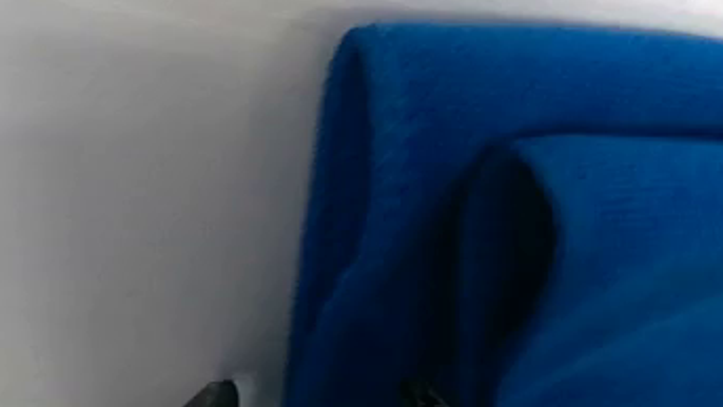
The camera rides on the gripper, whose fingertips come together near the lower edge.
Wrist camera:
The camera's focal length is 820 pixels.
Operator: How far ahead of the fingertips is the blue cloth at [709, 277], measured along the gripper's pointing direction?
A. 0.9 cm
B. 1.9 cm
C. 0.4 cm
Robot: B. 1.9 cm
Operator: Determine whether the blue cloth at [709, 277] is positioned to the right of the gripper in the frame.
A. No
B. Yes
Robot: B. Yes
